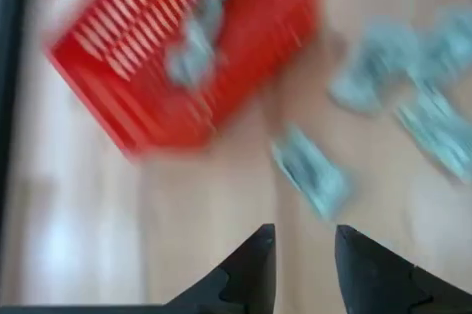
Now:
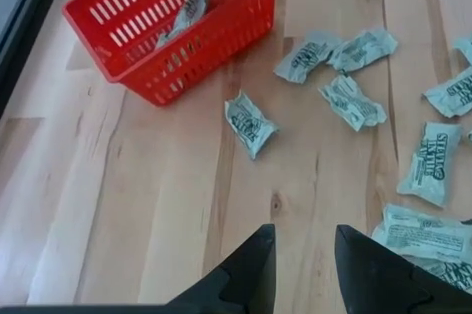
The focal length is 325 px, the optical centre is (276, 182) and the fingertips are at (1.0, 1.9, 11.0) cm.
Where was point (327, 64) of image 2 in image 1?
[401, 74]
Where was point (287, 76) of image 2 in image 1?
[348, 97]
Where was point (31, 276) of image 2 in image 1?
out of view
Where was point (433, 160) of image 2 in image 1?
out of view
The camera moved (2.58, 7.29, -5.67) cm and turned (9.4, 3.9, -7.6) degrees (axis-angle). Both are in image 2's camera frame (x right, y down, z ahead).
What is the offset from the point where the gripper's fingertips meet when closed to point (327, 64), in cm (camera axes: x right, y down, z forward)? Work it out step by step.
Same point in image 1: (401, 74)
Lens distortion: small
Without the rotation = (401, 74) rotated by (-9.4, -3.9, 7.6) degrees = (381, 147)
Parallax in y = 147 − 64 = 83 px
Pixels from centre = 147 − 182 = -35 px
Depth = (focal length × move down − pixels from centre × move ahead) ÷ parallax = (325 × 7.29 − (-35) × (-5.67)) ÷ 83 = (2369.25 − 198.45) ÷ 83 = 2170.8 ÷ 83 = 26.2 cm
Right of the camera = (x − centre x) × depth ÷ focal length = (327 − 276) × 26.2 ÷ 325 = 4.1 cm
Down from the camera = (y − centre y) × depth ÷ focal length = (64 − 182) × 26.2 ÷ 325 = -9.5 cm
From the fingertips = (right, down, depth) − fingertips = (4.1, -9.5, 26.2) − (1.0, 1.9, 11.0) = (3.1, -11.4, 15.2) cm
Would the fingertips close on that exact spot? no
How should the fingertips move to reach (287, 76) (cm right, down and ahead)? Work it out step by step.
Same point in image 1: (348, 97)
Lens distortion: small
Without the rotation = (348, 97) rotated by (-9.4, -3.9, 7.6) degrees = (330, 161)
Parallax in y = 161 − 76 = 85 px
Pixels from centre = 161 − 182 = -21 px
Depth = (focal length × move down − pixels from centre × move ahead) ÷ parallax = (325 × 7.29 − (-21) × (-5.67)) ÷ 85 = (2369.25 − 119.07) ÷ 85 = 2250.18 ÷ 85 = 26.5 cm
Right of the camera = (x − centre x) × depth ÷ focal length = (287 − 276) × 26.5 ÷ 325 = 0.9 cm
Down from the camera = (y − centre y) × depth ÷ focal length = (76 − 182) × 26.5 ÷ 325 = -8.6 cm
From the fingertips = (right, down, depth) − fingertips = (0.9, -8.6, 26.5) − (1.0, 1.9, 11.0) = (-0.1, -10.5, 15.5) cm
Would the fingertips close on that exact spot? no
